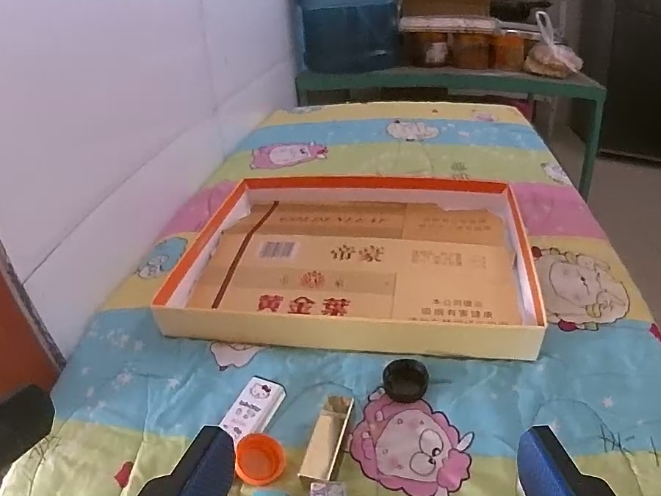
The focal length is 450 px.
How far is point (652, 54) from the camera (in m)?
1.566
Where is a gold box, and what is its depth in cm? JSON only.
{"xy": [327, 446], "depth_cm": 25.3}
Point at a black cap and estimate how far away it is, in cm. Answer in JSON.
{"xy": [405, 380], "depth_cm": 29.9}
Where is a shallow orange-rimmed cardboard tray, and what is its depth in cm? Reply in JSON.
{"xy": [528, 281], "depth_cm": 35.5}
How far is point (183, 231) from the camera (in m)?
0.478
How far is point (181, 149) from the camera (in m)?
0.533
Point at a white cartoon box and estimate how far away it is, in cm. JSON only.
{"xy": [256, 404], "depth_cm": 28.4}
